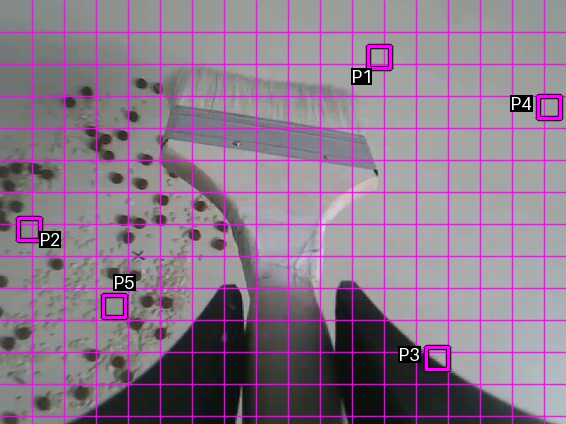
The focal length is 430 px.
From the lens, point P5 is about 29.6 centimeters away.
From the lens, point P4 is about 38.2 centimeters away.
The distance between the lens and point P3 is 31.9 centimeters.
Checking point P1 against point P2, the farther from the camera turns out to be point P1.
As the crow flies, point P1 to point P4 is 15.5 centimeters.
